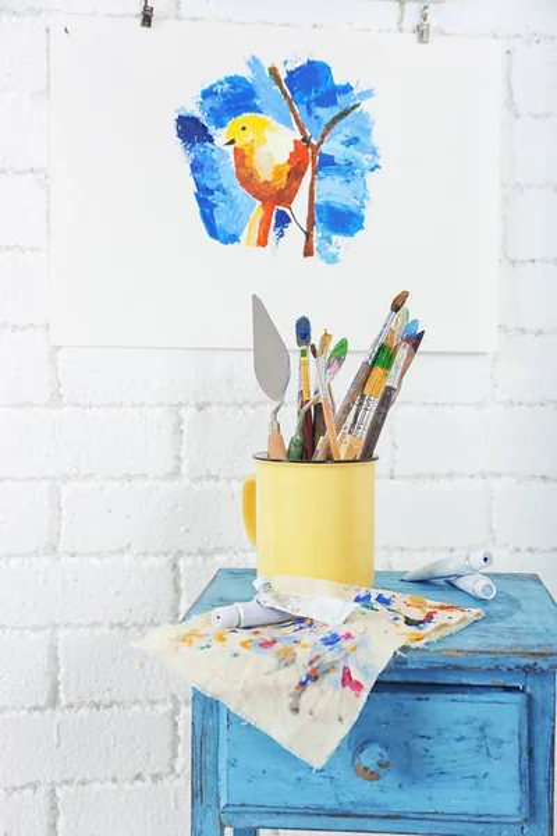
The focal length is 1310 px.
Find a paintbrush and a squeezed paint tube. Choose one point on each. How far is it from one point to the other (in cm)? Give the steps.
Paintbrush: at (364, 372), depth: about 112.7 cm
Squeezed paint tube: at (305, 605), depth: about 104.3 cm
Offset in the image plane: about 19.5 cm
Depth offset = 112.7 - 104.3 = 8.4 cm
Distance = sqrt(offset in the image plane^2 + depth offset^2) = sqrt(19.5^2 + 8.4^2) = 21.2 cm
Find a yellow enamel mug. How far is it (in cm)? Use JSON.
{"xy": [312, 519], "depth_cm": 110.4}
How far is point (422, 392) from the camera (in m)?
1.36
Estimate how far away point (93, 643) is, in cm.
134.8
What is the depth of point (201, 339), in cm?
133.1
